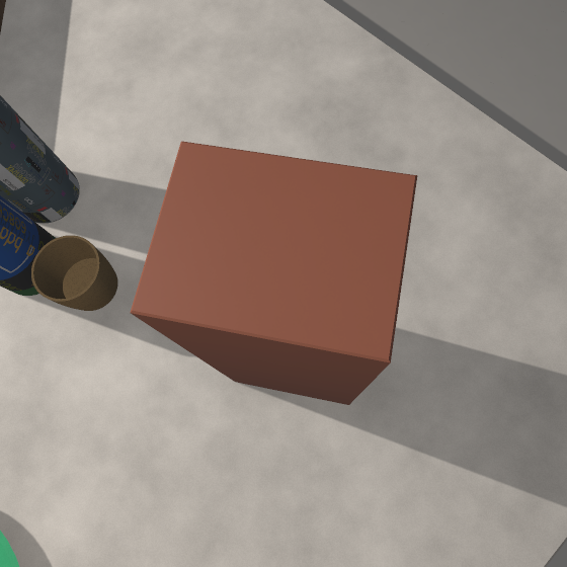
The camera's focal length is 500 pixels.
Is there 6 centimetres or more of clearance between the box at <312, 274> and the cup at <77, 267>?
yep

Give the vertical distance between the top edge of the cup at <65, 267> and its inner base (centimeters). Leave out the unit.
4

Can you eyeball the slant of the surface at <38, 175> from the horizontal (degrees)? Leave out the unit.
90

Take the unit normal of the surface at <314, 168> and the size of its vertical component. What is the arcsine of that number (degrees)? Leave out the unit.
90

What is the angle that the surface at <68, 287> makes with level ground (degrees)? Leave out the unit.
2

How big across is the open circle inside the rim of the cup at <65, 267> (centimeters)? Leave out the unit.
5

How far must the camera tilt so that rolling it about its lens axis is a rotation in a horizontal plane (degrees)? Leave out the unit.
17

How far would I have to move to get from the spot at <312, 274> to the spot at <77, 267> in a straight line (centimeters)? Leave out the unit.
29

